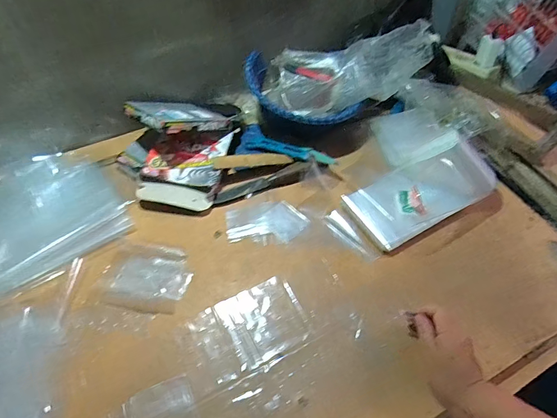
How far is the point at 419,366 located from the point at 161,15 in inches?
26.14

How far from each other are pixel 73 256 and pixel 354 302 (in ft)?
1.48

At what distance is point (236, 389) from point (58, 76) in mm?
580

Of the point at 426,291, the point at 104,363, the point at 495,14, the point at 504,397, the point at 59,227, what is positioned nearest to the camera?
the point at 504,397

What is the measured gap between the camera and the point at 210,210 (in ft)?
2.08

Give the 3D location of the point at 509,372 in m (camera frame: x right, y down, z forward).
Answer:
(0.313, 0.222, 0.492)

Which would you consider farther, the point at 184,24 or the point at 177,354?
the point at 184,24

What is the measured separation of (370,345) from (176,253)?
0.33 metres

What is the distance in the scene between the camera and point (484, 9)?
789 mm

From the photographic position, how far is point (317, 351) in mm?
507

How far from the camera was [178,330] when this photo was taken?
515mm

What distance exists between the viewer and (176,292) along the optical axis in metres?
0.55

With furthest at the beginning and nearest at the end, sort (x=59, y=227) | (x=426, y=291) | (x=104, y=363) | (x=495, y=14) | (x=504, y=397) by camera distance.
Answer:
(x=495, y=14)
(x=59, y=227)
(x=426, y=291)
(x=104, y=363)
(x=504, y=397)

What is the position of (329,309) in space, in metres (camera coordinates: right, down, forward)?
(0.075, 0.149, 0.538)

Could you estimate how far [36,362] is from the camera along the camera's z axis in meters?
0.49

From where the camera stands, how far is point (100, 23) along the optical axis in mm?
580

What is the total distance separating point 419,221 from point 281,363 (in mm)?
317

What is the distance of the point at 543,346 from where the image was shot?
516 millimetres

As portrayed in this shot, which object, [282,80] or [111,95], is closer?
[111,95]

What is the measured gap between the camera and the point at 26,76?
601 mm

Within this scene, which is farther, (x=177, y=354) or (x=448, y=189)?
(x=448, y=189)

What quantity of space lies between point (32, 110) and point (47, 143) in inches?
2.72

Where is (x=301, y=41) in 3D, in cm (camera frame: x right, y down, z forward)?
(4.9, -35.4, 77.0)
